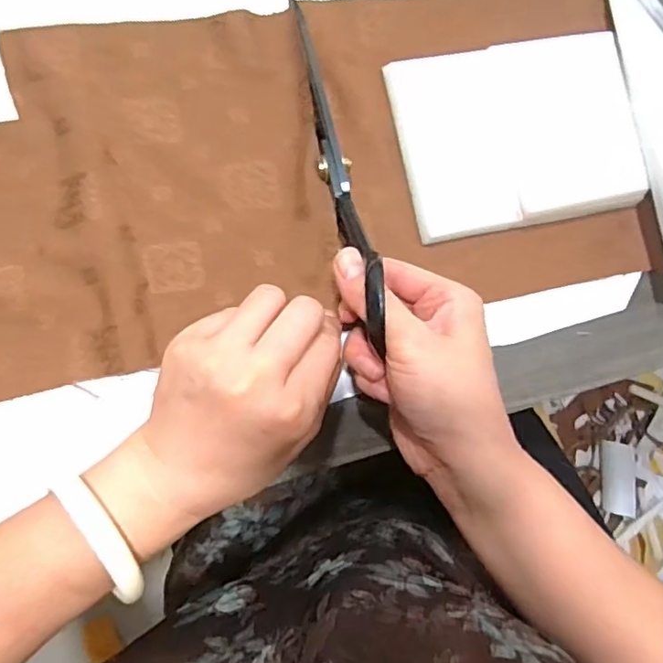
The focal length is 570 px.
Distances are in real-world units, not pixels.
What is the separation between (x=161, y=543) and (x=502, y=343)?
239 mm

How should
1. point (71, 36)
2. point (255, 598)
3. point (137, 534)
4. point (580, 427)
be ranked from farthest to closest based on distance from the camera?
point (580, 427), point (71, 36), point (255, 598), point (137, 534)

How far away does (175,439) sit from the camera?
271 mm

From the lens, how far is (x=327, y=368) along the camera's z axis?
270 millimetres

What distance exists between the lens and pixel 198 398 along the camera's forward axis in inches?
10.15

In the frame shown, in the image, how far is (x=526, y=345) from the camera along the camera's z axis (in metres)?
0.378

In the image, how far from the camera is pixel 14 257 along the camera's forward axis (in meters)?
0.324

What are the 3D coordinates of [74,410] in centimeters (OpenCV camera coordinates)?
(-14.9, 4.6, 32.8)

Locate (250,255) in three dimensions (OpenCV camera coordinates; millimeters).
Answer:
(-49, -46, 339)

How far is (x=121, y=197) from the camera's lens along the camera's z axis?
32.9cm

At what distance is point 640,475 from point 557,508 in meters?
1.141

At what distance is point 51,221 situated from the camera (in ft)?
1.075

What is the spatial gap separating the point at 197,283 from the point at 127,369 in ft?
0.210

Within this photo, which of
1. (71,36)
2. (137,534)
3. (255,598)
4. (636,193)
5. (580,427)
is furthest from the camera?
(580,427)

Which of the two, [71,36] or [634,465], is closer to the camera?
[71,36]

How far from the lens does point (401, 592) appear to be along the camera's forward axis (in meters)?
0.261

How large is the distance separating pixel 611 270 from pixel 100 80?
1.155 ft

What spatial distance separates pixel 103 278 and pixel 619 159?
0.334 meters

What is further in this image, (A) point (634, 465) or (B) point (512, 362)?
(A) point (634, 465)

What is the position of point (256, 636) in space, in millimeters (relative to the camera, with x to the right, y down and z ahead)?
(-35, 143, 267)

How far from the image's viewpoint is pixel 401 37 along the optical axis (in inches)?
14.86

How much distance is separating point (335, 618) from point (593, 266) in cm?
28.7

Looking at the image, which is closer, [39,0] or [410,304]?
[410,304]
